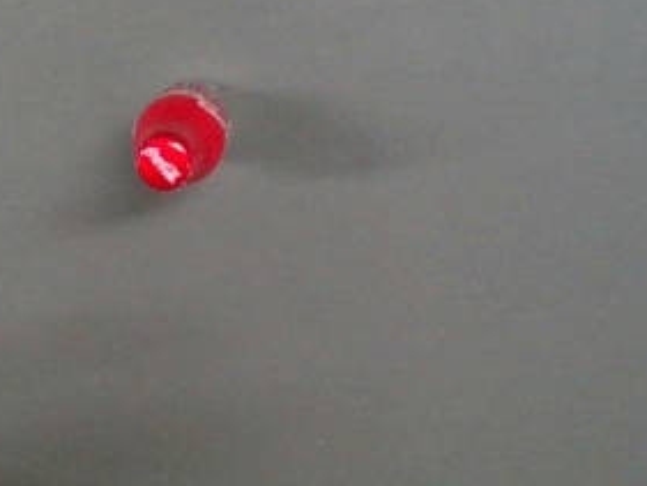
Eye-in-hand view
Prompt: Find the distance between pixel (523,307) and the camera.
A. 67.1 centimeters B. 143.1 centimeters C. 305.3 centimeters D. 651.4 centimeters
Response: A

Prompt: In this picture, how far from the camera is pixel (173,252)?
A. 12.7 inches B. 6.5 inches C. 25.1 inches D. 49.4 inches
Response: C

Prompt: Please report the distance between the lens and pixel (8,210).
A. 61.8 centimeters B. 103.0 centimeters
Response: A

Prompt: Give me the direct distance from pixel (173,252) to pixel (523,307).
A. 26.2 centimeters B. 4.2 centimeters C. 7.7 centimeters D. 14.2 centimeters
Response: A

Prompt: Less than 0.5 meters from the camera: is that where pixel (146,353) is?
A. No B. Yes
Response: A

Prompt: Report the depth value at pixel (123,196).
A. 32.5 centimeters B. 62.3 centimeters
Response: B

